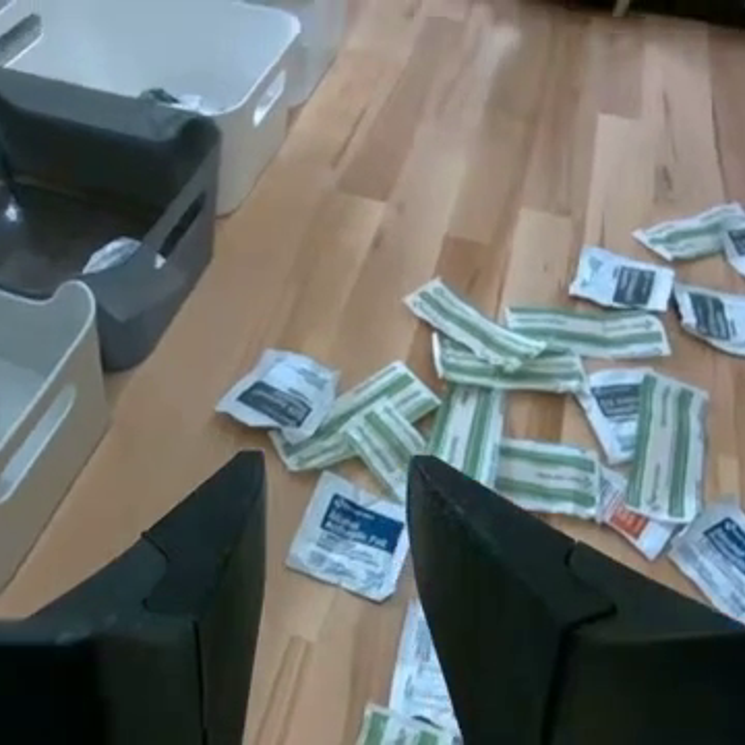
**Would moving right or moving left take the gripper away from the white packet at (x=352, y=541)?
[A] right [B] left**
[B] left

**To widen the gap from the white packet, which vertical direction should the gripper move in the picture?
[A] down [B] up**
[B] up

